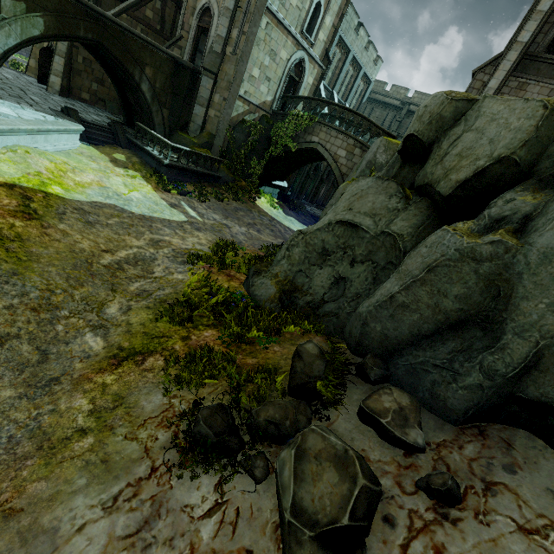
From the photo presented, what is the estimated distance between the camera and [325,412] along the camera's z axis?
403 centimetres

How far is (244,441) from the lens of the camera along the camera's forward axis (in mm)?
3701

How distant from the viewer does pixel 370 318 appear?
4.62m

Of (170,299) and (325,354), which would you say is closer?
(325,354)

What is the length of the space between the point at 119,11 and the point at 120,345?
966 inches

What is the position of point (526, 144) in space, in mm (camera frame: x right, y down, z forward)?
(3870, -2046, 4293)

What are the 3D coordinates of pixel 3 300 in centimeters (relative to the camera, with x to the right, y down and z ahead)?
(-515, 45, 521)

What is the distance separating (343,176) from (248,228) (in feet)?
23.4

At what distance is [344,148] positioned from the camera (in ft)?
56.4

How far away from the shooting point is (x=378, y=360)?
458cm

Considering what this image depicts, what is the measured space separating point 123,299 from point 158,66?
50.5 ft

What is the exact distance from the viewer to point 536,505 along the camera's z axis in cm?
277

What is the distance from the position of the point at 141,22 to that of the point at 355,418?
2800cm

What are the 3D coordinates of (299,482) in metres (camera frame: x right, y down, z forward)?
(0.23, 2.07, 2.79)

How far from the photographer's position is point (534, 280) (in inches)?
132

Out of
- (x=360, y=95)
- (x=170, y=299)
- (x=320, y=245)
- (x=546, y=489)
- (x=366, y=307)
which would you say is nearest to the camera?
(x=546, y=489)

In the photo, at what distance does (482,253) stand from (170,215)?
1144cm

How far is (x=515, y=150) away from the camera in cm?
438

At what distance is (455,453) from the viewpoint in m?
3.32

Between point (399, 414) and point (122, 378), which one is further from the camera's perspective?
point (122, 378)

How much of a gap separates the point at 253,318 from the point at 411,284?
345 centimetres

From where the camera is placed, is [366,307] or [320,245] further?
[320,245]

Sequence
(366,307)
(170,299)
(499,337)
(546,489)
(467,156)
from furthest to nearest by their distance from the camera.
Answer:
(170,299) > (467,156) > (366,307) > (499,337) > (546,489)
